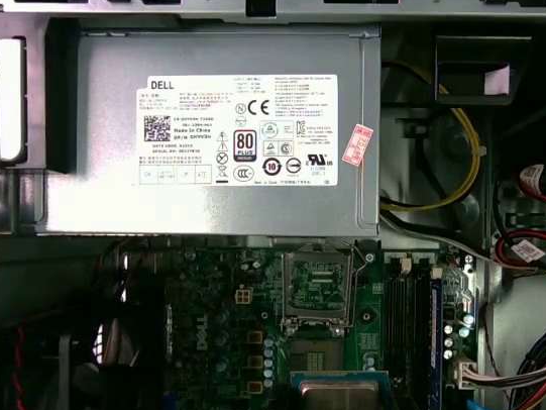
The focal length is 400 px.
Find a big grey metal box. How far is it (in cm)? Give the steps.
Pixel: (109, 196)
Edges: (208, 232), (211, 29)
Size in the image = sqrt((211 - 208)^2 + (232 - 29)^2) = 203 px
True size ≈ 7.8 cm
Depth = focal length * true size / size in the image = 400 * 7.8 / 203 = 15.4 cm
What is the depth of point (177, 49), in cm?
15.2
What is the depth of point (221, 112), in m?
0.152
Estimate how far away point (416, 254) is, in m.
0.294
